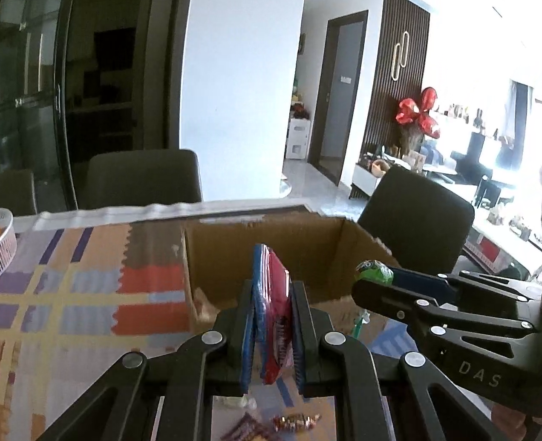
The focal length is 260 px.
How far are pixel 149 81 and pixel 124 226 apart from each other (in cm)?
109.8

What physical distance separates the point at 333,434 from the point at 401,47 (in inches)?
110.71

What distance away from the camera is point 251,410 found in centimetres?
24.7

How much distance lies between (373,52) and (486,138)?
210.0cm

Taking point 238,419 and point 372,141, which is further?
point 372,141

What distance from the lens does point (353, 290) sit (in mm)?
154

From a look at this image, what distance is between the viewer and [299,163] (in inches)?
142.24

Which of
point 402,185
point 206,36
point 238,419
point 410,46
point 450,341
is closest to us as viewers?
point 450,341

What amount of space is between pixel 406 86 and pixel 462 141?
1453mm

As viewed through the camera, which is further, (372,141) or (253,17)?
(372,141)

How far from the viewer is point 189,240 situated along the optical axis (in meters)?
0.307

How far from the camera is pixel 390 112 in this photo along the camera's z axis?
2.321 meters

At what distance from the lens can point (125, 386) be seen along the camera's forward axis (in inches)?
2.05

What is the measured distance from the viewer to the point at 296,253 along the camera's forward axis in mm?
370

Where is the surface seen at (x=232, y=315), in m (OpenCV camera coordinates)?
(-0.014, 0.035, 0.093)

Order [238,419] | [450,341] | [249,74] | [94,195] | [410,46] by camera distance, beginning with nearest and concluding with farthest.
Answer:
[450,341], [238,419], [94,195], [249,74], [410,46]

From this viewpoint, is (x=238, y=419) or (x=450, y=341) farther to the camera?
(x=238, y=419)

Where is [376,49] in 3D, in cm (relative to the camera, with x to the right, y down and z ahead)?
(101.4, -164.6, 198.8)

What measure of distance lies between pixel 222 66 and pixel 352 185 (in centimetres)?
192.8

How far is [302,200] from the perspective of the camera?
2.519 feet

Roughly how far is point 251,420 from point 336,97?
359.8 cm

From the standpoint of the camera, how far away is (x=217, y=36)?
1049mm

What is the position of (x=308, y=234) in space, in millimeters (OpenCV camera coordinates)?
(51, 19, 359)
